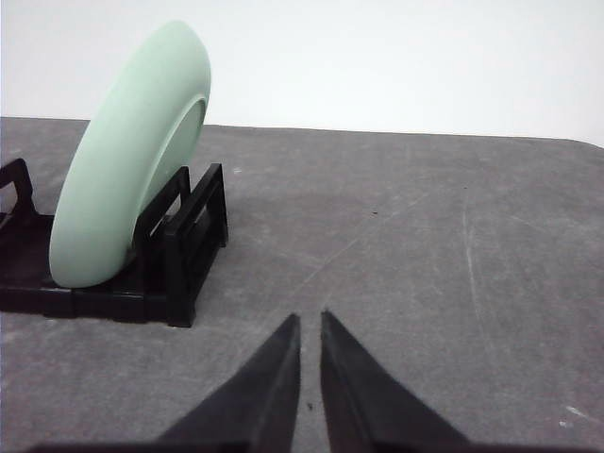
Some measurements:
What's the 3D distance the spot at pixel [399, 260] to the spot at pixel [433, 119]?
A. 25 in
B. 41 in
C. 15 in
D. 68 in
C.
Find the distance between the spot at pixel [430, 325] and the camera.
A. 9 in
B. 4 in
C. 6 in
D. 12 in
D.
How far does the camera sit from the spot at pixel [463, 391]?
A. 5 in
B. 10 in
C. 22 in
B.
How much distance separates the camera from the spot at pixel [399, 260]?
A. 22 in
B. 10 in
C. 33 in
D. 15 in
D.
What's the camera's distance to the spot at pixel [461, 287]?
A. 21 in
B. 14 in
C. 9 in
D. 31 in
B.
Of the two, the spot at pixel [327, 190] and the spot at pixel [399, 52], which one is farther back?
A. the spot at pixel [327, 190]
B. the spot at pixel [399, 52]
B.
